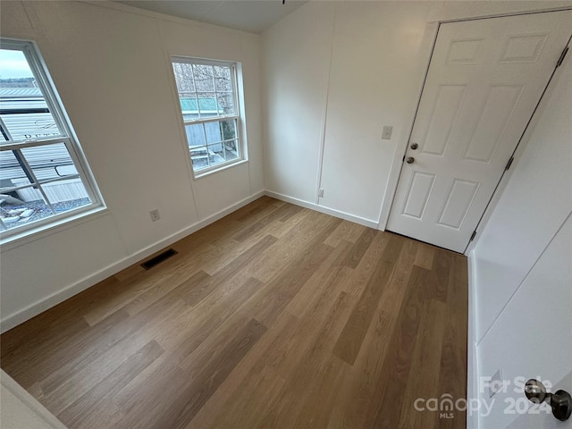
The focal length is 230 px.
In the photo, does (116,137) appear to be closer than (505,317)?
No

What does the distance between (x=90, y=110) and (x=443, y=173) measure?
9.97 feet

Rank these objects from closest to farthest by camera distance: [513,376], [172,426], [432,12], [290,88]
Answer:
[513,376] < [172,426] < [432,12] < [290,88]

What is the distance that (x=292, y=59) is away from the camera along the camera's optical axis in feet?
8.62

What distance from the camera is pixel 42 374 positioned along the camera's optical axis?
4.60 feet

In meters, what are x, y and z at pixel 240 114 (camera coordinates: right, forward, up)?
(-0.57, 2.94, 1.27)

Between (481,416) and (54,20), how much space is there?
3275 mm

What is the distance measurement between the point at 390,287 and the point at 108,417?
6.77ft

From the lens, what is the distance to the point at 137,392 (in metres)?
1.32

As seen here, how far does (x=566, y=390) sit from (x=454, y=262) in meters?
1.97

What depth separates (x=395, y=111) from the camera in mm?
2258

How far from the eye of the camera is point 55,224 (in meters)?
1.72

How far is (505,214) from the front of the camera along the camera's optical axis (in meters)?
1.79

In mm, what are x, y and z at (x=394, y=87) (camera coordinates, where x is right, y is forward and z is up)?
(1027, 2186, 1204)

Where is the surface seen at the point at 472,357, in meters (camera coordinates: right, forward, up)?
(1.19, 1.48, -0.92)

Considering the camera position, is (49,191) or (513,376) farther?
(49,191)

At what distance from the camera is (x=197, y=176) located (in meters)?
2.62

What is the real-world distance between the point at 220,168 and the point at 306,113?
4.08 ft

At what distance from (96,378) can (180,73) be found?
2501 mm

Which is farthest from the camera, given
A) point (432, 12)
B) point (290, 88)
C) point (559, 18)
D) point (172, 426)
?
point (290, 88)

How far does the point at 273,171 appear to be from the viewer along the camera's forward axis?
3.44 metres

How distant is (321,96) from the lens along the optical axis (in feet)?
8.58

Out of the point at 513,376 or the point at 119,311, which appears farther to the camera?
the point at 119,311
